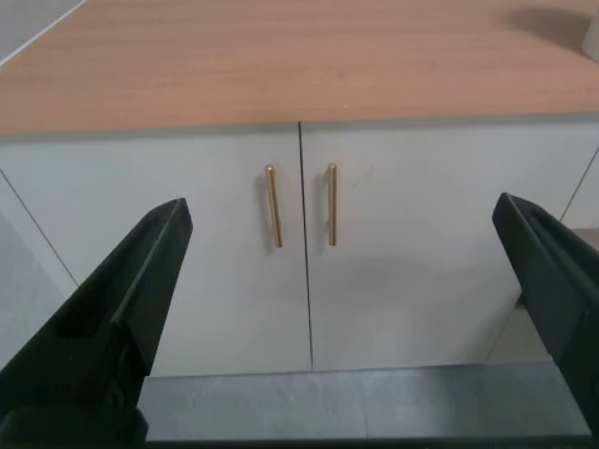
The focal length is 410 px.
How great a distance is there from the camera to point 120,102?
47.9cm

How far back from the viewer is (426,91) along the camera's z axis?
0.478 m

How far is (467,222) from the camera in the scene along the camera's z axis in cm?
61.5

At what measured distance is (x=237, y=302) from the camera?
738 millimetres

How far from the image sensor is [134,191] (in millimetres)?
545

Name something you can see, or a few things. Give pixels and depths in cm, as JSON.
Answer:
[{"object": "cupboard doors", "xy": [441, 260], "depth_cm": 67.8}]

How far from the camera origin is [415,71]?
1.714 feet

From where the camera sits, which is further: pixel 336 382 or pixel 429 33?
pixel 336 382

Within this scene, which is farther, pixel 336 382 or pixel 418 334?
pixel 336 382

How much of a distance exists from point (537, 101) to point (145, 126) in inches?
17.50

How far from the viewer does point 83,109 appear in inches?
18.43

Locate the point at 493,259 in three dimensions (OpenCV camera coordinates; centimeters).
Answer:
(32.9, 5.9, 68.3)

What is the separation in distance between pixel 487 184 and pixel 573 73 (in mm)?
173

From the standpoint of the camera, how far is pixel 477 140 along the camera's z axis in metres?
0.505

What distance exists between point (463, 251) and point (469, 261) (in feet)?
0.108

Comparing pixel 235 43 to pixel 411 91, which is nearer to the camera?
pixel 411 91

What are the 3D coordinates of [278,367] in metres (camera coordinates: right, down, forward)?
(-0.049, 0.320, 0.916)

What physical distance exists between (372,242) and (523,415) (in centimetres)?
66.9
